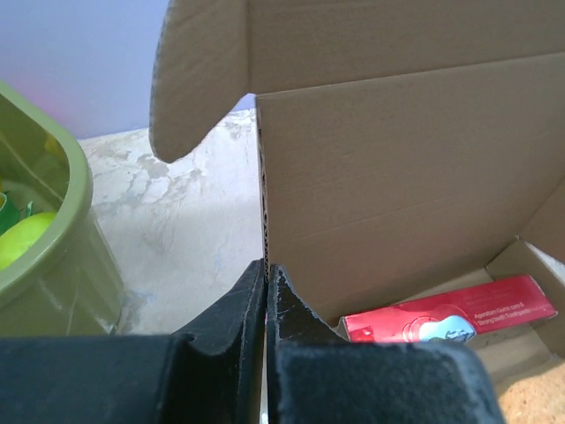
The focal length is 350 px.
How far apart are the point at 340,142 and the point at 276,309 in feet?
0.297

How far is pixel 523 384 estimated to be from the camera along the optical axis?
263 millimetres

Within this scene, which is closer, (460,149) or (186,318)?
(460,149)

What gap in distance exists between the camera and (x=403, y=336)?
27.0 centimetres

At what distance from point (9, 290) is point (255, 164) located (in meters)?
0.317

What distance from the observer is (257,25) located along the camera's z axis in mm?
105

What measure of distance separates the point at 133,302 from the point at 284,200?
226 mm

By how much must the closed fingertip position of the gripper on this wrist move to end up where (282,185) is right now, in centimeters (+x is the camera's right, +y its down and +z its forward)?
(0.6, -3.8, 1.2)

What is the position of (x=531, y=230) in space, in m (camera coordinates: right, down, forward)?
(0.213, 0.014, 0.299)

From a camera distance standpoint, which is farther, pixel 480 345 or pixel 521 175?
pixel 480 345

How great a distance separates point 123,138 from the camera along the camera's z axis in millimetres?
449

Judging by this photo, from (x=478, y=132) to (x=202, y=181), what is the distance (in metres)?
0.308

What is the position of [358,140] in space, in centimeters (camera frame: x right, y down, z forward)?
(3.3, -3.5, 16.0)

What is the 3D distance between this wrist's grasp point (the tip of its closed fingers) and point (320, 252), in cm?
6.8

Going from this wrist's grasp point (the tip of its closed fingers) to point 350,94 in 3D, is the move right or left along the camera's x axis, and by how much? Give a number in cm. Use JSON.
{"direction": "right", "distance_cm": 3.3}

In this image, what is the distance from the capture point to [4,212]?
30.2cm

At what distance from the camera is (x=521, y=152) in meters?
0.221

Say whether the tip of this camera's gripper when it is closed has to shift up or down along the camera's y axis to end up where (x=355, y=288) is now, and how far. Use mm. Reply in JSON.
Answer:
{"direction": "down", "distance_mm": 32}

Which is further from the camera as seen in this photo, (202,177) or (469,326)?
(202,177)

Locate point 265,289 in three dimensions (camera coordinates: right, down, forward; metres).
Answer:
(-0.008, 0.024, 0.113)

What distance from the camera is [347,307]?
0.933 ft

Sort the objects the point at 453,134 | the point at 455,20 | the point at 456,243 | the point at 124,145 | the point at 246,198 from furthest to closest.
the point at 124,145 > the point at 246,198 > the point at 456,243 > the point at 453,134 > the point at 455,20

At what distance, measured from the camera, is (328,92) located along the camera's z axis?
5.33 inches

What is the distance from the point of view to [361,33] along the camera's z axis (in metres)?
0.122

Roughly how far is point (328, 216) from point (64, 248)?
0.137m

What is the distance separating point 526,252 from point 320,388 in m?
0.347

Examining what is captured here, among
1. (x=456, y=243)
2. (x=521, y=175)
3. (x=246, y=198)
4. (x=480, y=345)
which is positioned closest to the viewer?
(x=521, y=175)
